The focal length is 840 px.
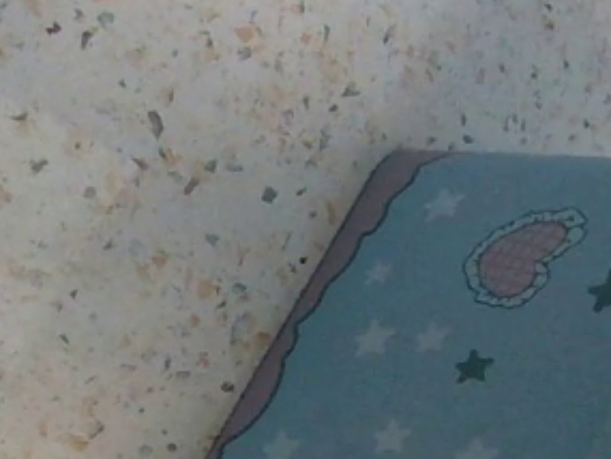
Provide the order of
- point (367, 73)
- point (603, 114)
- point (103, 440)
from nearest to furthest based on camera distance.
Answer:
point (103, 440), point (367, 73), point (603, 114)

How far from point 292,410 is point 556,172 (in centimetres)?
5.6

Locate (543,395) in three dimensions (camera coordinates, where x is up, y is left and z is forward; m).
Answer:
(-0.023, -0.032, 0.118)

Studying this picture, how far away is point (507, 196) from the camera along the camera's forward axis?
141mm

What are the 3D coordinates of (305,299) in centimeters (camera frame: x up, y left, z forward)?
(-1.2, 0.0, 14.9)

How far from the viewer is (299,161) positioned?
14.7cm

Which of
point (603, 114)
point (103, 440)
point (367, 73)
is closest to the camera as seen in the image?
point (103, 440)

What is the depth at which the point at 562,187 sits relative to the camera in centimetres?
13.7

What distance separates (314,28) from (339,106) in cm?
1.4

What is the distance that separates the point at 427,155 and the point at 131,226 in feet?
0.190

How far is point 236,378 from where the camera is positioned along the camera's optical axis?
0.469 feet

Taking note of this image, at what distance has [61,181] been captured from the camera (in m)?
0.116

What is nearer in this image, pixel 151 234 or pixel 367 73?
pixel 151 234

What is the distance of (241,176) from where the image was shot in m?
0.139

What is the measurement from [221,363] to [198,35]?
0.053 m

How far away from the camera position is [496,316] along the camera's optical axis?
129 mm

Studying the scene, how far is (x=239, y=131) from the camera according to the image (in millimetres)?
137

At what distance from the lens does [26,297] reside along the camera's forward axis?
0.375ft

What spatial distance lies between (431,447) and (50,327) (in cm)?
5.7

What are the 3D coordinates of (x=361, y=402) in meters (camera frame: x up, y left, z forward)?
(-0.027, -0.008, 0.131)

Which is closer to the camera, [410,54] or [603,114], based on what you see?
[410,54]

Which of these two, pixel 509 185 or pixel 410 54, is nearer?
pixel 509 185

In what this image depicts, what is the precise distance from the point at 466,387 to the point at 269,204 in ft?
0.144
